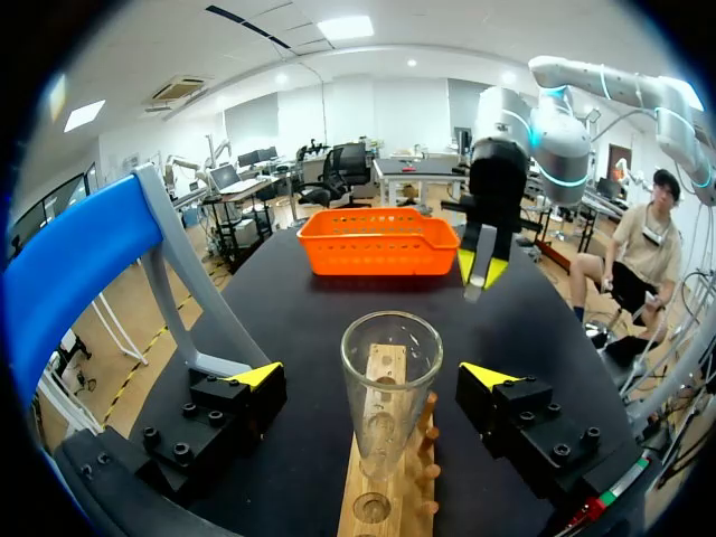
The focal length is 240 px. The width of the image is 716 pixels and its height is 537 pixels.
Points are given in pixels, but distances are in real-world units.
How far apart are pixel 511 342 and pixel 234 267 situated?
2.315 m

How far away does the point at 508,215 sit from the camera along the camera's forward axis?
242mm

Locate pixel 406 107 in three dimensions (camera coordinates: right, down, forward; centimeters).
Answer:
(75.9, -350.8, 387.5)

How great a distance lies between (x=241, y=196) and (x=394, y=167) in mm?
1272

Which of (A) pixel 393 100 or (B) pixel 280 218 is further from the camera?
(A) pixel 393 100

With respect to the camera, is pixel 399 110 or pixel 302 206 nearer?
pixel 302 206

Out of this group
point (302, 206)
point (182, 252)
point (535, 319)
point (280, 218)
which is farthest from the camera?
point (302, 206)

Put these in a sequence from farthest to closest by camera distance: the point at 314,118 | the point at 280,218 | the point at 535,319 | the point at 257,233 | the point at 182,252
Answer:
1. the point at 314,118
2. the point at 280,218
3. the point at 257,233
4. the point at 535,319
5. the point at 182,252

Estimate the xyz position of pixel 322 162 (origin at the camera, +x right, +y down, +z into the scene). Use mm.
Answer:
(-740, -1864, 3403)

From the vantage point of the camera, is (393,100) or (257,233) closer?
(257,233)

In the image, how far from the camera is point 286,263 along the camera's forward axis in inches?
19.97

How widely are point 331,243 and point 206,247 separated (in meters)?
3.066

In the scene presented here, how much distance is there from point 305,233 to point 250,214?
2.534 m

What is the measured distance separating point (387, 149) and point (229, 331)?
5059 mm

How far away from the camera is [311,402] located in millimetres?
238

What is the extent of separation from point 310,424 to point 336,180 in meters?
2.415

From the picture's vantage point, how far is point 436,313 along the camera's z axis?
352 millimetres

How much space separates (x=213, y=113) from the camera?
147.43 inches

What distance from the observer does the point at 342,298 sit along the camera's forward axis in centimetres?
39.5

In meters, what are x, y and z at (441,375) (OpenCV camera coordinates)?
(0.086, 0.114, 0.260)

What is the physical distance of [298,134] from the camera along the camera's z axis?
4.384 meters

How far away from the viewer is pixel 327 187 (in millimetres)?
2108

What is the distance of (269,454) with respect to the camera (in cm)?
18.0
